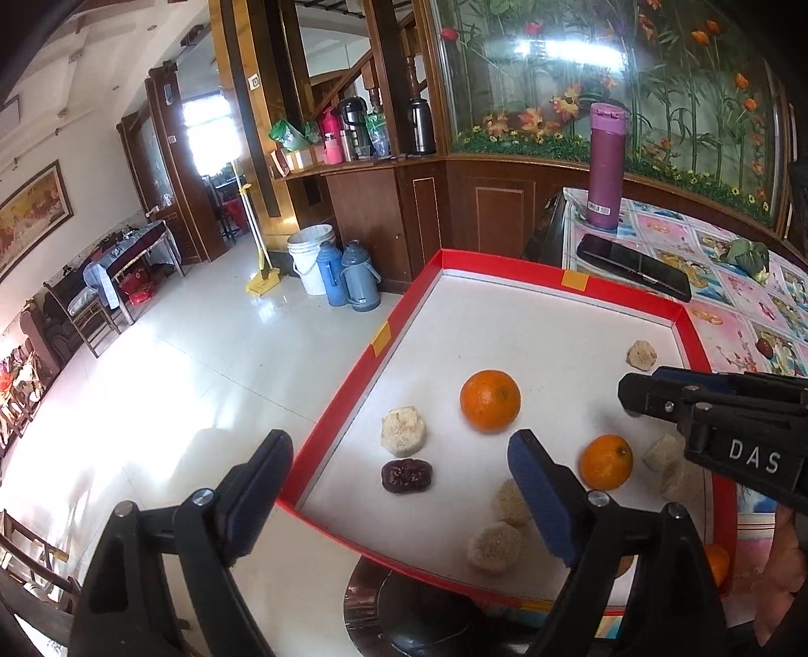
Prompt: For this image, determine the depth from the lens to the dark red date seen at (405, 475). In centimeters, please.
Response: Approximately 14.6cm

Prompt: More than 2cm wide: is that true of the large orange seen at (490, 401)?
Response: Yes

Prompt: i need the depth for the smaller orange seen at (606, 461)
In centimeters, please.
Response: Approximately 12.5cm

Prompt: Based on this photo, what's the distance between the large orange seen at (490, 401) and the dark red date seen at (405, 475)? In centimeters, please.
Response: Approximately 5.8cm

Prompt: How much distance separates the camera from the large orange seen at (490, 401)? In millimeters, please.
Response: Approximately 157mm

